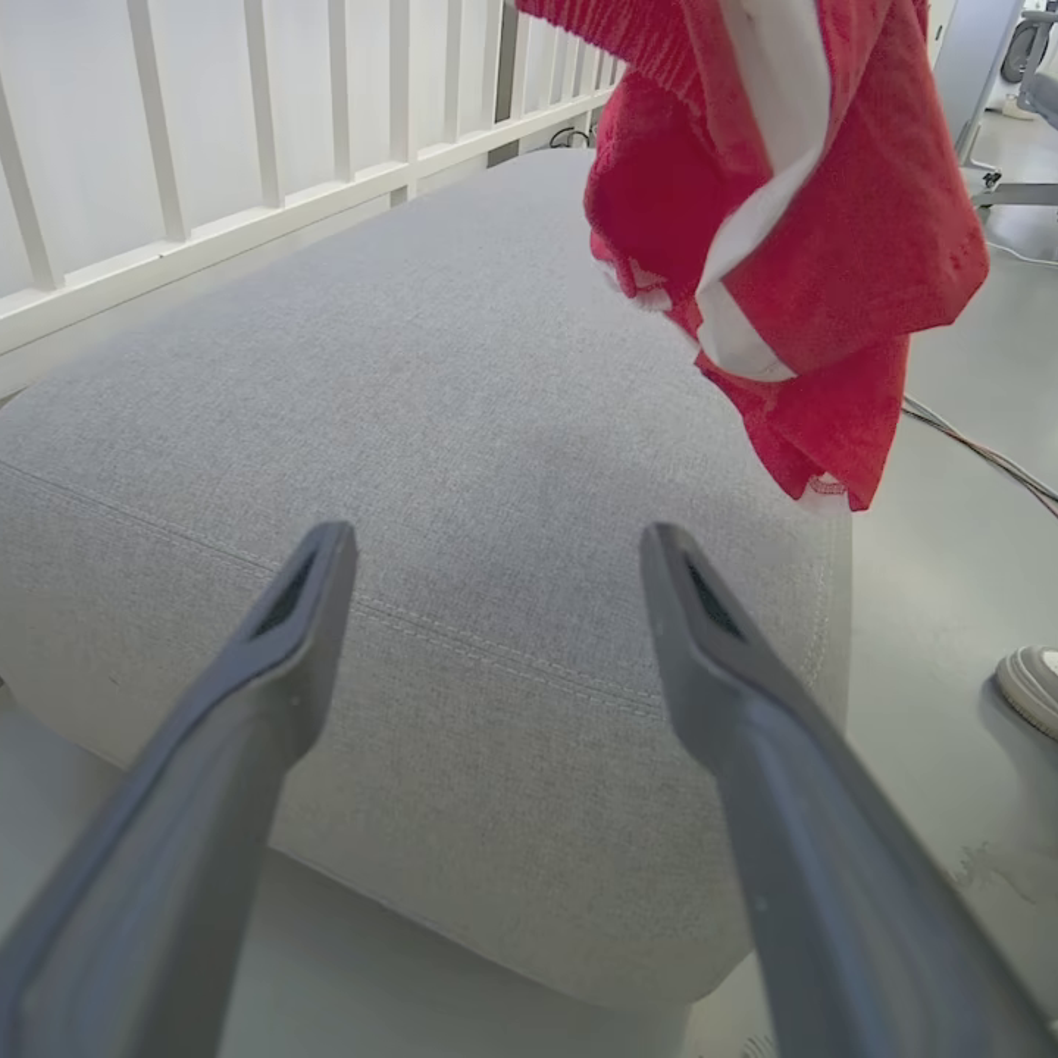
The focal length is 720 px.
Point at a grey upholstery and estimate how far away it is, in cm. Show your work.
Position in the image: (415, 369)
Edge pixels: (206, 295), (711, 989)
Size in the image = √((711 - 206)² + (989 - 295)²) = 858 px
True size ≈ 54.8 cm
Depth = focal length × true size / size in the image = 720 × 54.8 / 858 = 46.0 cm
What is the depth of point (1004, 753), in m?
0.685
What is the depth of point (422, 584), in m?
0.345
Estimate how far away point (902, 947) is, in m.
0.055
